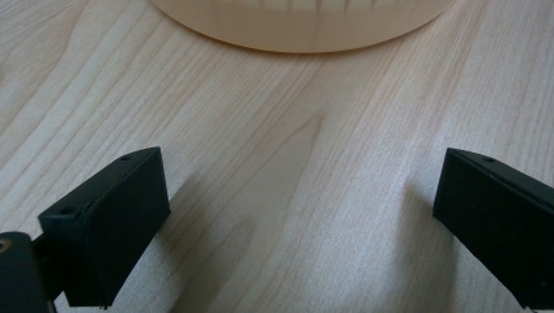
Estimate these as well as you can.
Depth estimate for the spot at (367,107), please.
11.8 cm.
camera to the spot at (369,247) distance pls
9.5 cm.
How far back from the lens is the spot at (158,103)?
11.9 cm.
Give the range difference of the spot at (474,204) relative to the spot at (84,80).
-5.0 cm.
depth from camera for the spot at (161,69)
12.7 cm.
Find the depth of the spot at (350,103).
11.9 cm.
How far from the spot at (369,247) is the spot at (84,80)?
13.5 cm.
